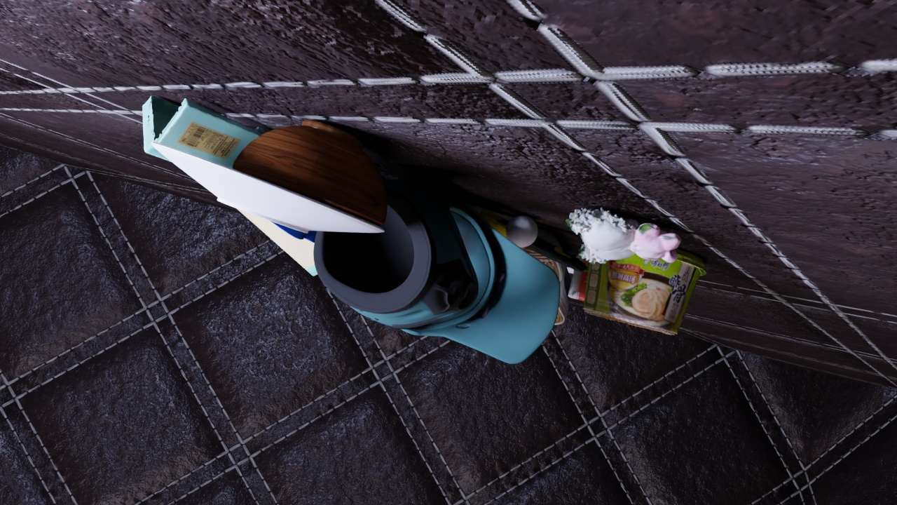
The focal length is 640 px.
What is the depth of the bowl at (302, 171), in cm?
60.4
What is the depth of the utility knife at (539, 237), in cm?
84.5
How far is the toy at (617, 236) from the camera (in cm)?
65.1
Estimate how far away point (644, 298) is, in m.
0.76
